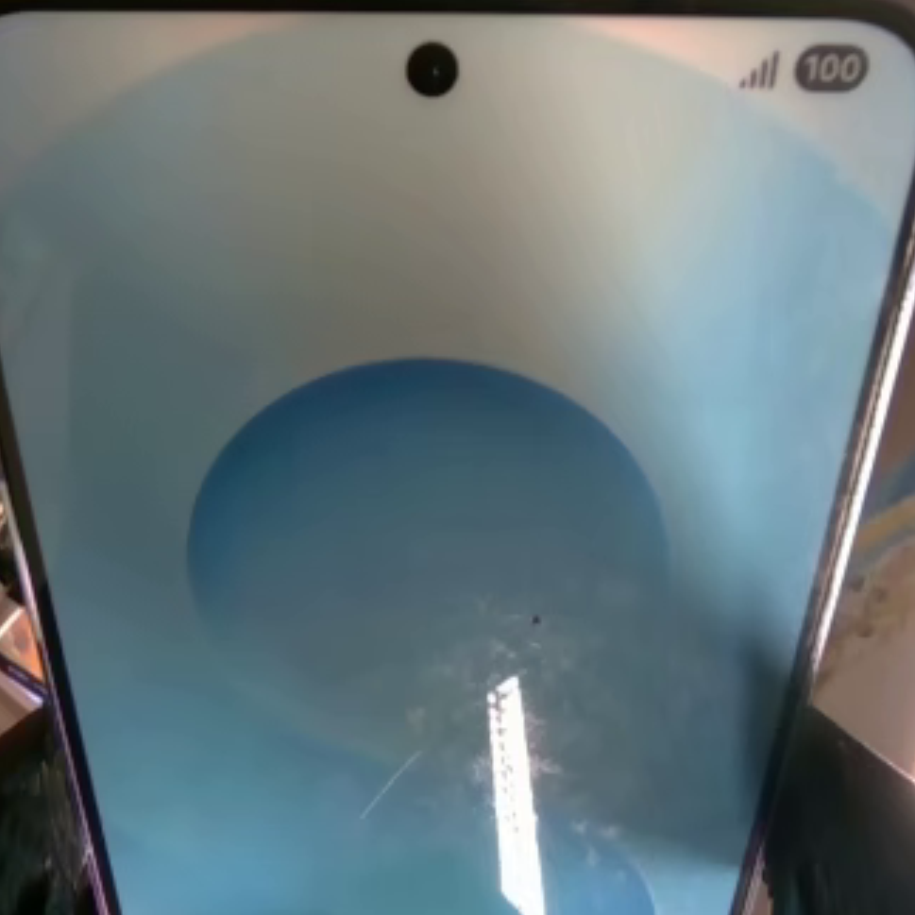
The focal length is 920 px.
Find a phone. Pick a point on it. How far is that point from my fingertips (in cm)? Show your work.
Where the fingertips would meet: at (420, 749), depth: about 9.5 cm
Phone: at (437, 253), depth: about 7.0 cm
Ahead = object depth - fingertip depth = 7.0 - 9.5 = -2.5 cm
Right of the fingertips: about 0.2 cm
Down from the fingertips: about -4.7 cm
Straight-line distance = sqrt(ahead^2 + right^2 + down^2) = sqrt((-2.5)^2 + 0.2^2 + (-4.7)^2) = 5.3 cm
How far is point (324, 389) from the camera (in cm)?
7.6
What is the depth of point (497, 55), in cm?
6.4
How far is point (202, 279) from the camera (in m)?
0.072
